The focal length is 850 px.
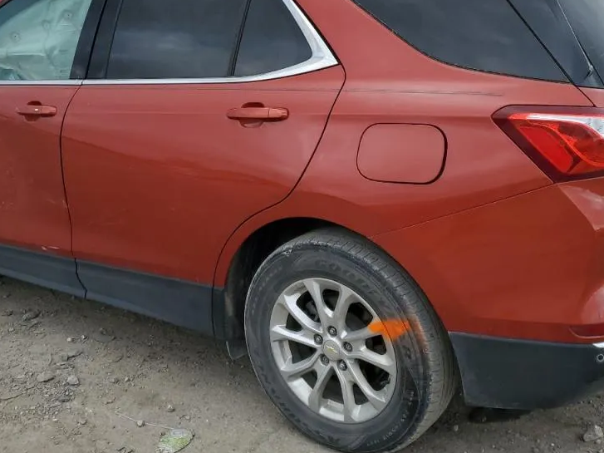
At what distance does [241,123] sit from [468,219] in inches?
35.8

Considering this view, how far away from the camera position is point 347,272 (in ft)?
9.40

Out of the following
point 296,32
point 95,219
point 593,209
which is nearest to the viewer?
point 593,209

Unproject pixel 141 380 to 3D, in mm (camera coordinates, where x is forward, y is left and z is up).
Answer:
(3728, 697, -664)

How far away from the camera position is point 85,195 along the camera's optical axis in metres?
3.54

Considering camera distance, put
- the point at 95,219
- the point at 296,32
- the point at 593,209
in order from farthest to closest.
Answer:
the point at 95,219 > the point at 296,32 > the point at 593,209

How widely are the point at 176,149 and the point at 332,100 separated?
693 mm

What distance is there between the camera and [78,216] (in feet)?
11.8

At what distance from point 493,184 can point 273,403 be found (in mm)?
1306

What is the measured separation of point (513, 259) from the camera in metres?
2.58

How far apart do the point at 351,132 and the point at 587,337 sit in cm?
96

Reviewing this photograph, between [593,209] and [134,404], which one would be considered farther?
[134,404]

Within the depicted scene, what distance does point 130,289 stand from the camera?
3561 millimetres

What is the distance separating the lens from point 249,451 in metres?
3.20

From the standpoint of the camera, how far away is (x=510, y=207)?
101 inches

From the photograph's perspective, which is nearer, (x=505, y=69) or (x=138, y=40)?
(x=505, y=69)

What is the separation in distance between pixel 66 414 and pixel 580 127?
2272 millimetres

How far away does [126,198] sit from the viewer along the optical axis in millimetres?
3400

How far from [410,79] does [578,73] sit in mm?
513

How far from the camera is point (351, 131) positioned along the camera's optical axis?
9.13 feet

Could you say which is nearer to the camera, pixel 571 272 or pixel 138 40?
pixel 571 272

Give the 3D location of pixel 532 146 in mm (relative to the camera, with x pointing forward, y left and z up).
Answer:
(2515, -680, 236)

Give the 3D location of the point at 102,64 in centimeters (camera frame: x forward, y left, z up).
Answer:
(351, 84, 68)
